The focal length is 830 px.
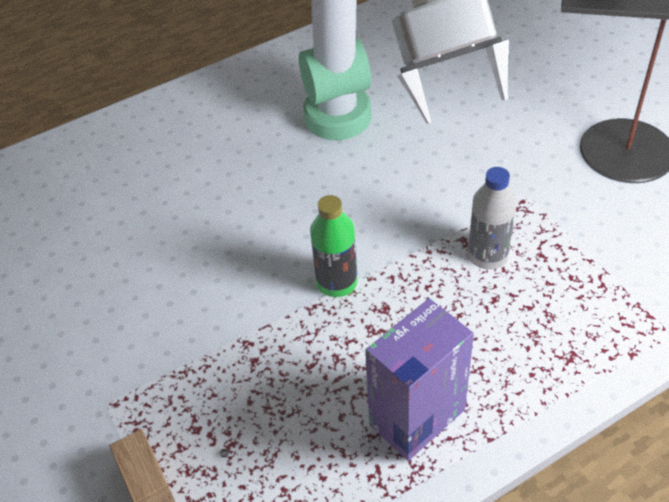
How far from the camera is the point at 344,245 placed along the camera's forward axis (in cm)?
104.9

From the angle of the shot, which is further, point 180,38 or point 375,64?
point 180,38

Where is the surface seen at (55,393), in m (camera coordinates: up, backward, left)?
(-0.180, -1.054, 0.352)

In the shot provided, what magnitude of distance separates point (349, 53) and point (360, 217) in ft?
0.787

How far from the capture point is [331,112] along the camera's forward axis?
4.290ft

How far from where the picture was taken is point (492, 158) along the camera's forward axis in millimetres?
1278

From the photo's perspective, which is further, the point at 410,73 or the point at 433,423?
the point at 433,423

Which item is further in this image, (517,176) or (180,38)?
(180,38)

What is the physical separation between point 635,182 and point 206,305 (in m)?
0.645

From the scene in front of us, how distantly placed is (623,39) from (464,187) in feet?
1.507

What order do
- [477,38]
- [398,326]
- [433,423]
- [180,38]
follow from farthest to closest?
1. [180,38]
2. [433,423]
3. [398,326]
4. [477,38]

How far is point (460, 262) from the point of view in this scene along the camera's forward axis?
3.772 feet

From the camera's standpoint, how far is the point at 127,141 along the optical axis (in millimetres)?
1354

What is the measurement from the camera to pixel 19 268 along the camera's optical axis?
1.192m

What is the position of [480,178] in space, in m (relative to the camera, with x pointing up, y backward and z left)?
(0.109, -1.252, -0.219)

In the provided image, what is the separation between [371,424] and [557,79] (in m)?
0.712

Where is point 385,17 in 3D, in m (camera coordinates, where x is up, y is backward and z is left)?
(0.428, -1.531, -0.094)

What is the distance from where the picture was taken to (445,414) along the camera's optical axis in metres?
0.960

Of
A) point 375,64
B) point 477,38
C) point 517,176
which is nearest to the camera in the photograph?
point 477,38

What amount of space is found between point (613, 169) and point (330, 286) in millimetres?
469

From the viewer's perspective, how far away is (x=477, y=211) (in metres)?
1.068

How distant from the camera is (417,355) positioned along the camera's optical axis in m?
0.863

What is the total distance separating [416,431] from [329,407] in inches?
5.27
